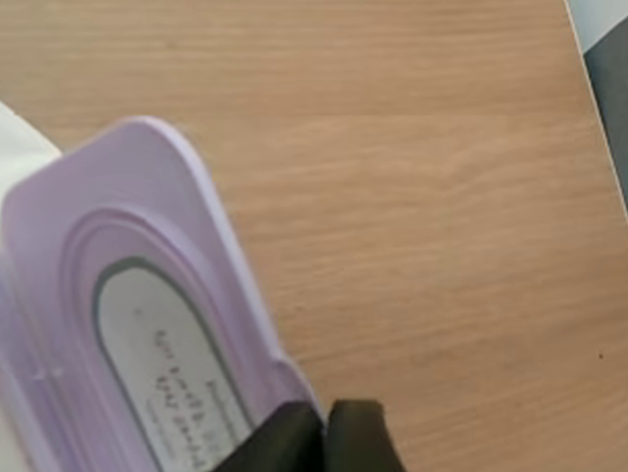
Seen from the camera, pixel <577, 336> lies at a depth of 298mm.
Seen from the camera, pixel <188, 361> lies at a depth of 134mm.
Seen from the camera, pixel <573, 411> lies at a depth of 288mm.
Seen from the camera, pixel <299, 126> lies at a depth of 273mm.
